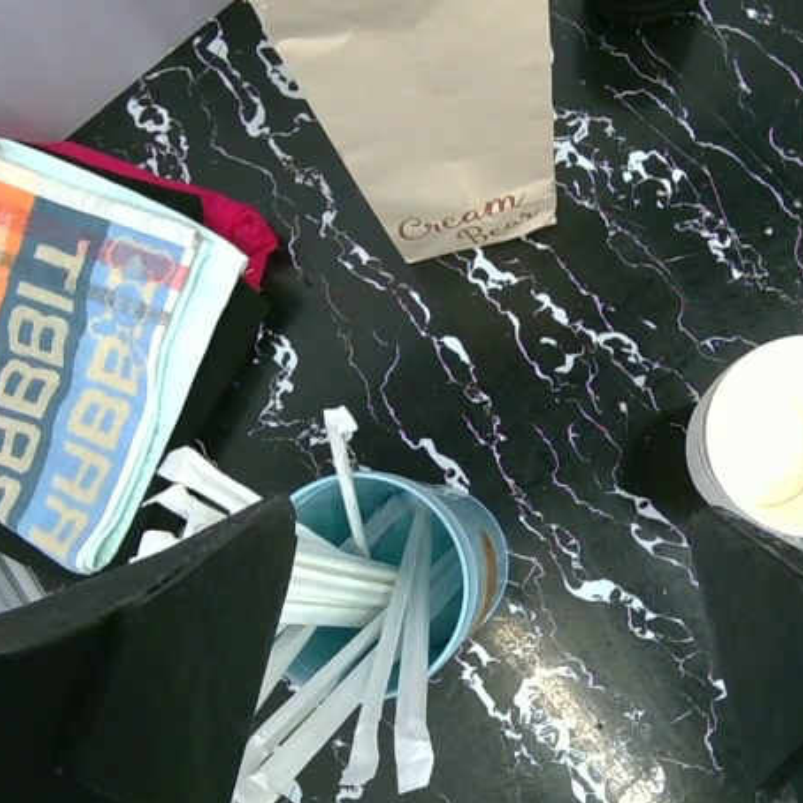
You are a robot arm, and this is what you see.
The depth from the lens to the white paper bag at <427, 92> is 31.7cm.
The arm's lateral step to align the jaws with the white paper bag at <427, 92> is 3.5cm to the left.
